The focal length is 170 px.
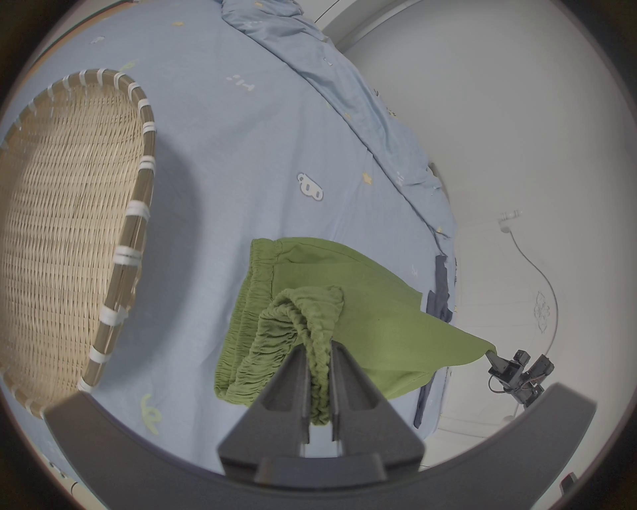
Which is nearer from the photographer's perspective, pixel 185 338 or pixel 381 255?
pixel 185 338

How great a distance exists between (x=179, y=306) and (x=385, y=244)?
1.266ft

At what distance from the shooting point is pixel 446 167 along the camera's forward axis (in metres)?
1.246

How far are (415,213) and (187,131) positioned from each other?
0.669 meters

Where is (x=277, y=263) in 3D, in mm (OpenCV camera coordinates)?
(-46, 9, 191)

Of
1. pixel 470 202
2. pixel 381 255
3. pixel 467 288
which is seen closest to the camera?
pixel 381 255

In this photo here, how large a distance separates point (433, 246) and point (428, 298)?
0.879 feet

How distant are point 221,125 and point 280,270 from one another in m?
0.208

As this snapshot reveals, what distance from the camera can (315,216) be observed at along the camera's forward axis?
0.254 meters

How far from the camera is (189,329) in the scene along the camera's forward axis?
132 millimetres

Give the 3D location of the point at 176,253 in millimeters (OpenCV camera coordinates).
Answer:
(-135, -1, 136)

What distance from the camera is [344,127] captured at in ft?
1.186

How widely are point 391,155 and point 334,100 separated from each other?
0.756ft

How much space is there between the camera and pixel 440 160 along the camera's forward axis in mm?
1214

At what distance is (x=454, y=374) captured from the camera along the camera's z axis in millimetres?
688

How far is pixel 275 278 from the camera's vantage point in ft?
0.615

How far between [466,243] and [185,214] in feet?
4.950

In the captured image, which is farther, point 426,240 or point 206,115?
point 426,240

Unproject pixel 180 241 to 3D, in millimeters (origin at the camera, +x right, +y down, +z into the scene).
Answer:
(-133, -13, 139)

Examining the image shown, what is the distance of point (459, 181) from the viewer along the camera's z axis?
1.298m

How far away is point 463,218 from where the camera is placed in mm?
1134

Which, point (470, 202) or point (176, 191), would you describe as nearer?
point (176, 191)

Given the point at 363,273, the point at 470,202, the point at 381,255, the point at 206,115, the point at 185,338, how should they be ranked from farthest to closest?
the point at 470,202 → the point at 381,255 → the point at 363,273 → the point at 206,115 → the point at 185,338
